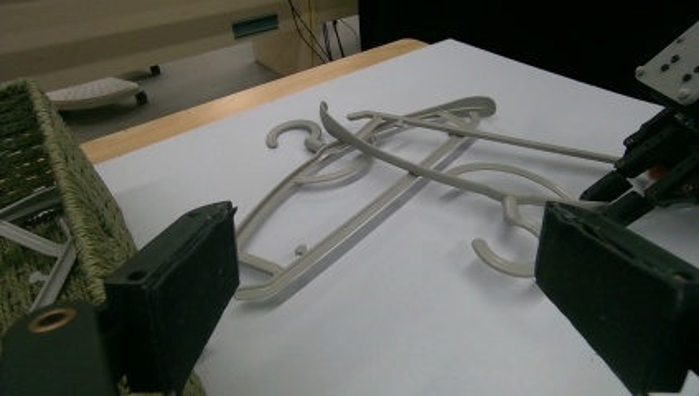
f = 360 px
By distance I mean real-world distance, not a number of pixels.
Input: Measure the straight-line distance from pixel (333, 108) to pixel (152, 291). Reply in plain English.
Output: The distance from pixel (333, 108) to pixel (152, 291) is 440mm.
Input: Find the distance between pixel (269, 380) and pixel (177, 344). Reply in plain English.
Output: A straight line from pixel (269, 380) to pixel (177, 344) would be 175mm long.
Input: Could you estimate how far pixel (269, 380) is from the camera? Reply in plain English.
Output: Pixel (269, 380) lies at roughly 220mm from the camera.
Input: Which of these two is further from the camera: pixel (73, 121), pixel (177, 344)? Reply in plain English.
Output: Between pixel (73, 121) and pixel (177, 344), the more distant from the lens is pixel (73, 121).
